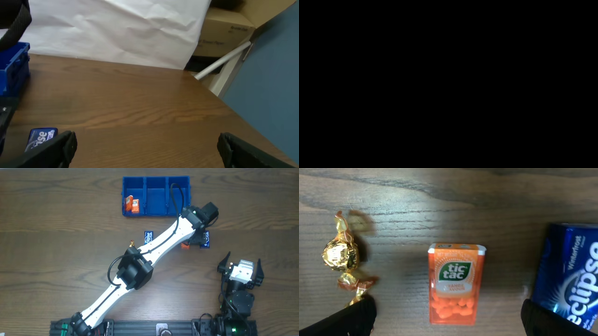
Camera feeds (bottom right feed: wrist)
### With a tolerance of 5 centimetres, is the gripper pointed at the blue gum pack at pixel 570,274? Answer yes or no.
No.

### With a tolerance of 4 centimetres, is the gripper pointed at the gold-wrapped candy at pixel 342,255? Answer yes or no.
No.

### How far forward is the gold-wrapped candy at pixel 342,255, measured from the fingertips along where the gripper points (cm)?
About 1.7 centimetres along the axis.

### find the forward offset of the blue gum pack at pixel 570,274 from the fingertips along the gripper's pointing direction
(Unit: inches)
That'd be 0.5 inches.

